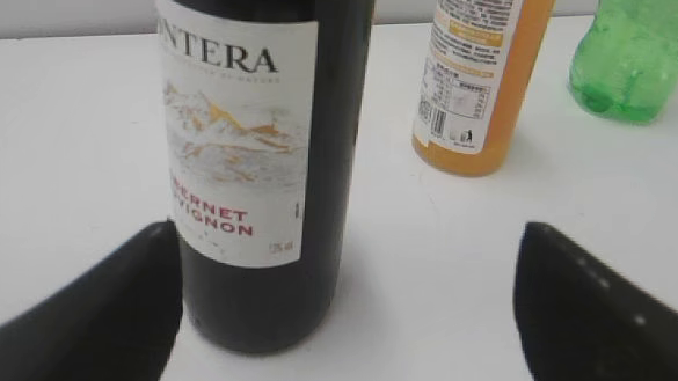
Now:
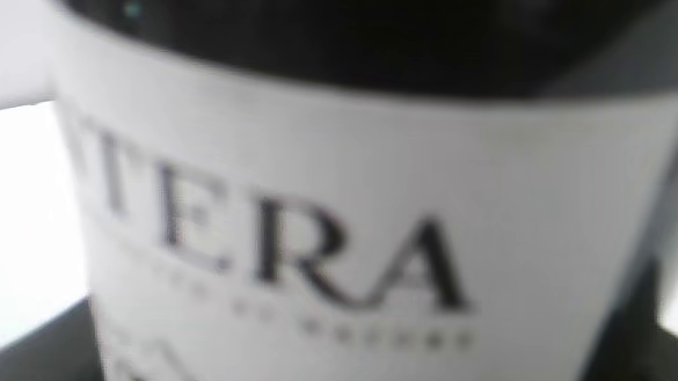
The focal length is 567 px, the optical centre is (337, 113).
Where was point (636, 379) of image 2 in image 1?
on the gripper
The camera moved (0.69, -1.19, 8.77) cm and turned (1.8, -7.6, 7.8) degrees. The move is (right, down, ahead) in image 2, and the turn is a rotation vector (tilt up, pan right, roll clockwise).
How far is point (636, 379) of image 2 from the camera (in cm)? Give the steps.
Same point in image 1: it moves with the camera, so can't triangulate
Depth by eye: about 6.8 cm
